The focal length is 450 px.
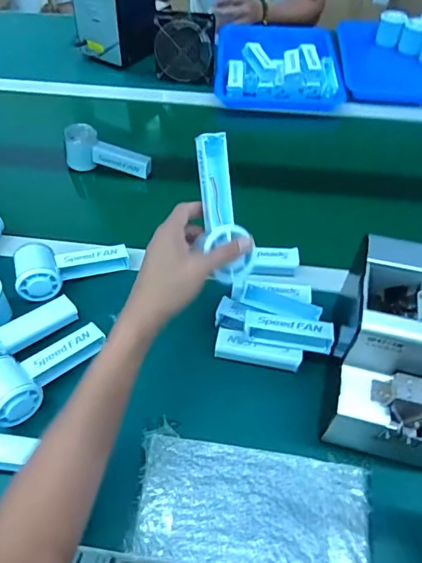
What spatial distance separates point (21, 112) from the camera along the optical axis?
1004 mm

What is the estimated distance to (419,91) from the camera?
3.452 feet

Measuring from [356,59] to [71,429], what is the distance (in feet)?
3.713

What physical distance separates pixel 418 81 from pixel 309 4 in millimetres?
436

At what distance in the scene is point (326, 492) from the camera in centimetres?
45.6

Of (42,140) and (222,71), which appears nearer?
(222,71)

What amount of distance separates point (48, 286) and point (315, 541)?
1.401 feet

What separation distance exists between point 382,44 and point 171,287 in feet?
3.196

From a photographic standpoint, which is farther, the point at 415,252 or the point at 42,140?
the point at 42,140

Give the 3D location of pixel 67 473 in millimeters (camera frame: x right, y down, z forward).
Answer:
(-121, 161, 363)

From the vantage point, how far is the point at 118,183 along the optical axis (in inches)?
31.67

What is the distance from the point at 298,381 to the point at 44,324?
31.6cm

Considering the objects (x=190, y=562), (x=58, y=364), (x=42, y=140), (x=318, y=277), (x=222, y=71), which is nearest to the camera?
(x=190, y=562)

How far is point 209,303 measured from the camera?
580mm

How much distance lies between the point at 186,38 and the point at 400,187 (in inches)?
20.08

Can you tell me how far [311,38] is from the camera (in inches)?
42.56

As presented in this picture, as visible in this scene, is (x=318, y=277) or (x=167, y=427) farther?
(x=318, y=277)

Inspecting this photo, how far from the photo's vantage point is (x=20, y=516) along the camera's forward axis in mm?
328

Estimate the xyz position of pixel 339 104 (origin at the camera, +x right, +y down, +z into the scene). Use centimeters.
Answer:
(24.9, -34.4, 91.9)

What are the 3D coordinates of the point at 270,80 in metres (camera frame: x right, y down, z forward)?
(0.116, -0.398, 0.927)

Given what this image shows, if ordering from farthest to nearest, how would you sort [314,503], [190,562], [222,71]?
[222,71], [314,503], [190,562]

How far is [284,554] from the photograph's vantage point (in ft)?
1.351

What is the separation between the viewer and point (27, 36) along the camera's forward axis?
1.126 m
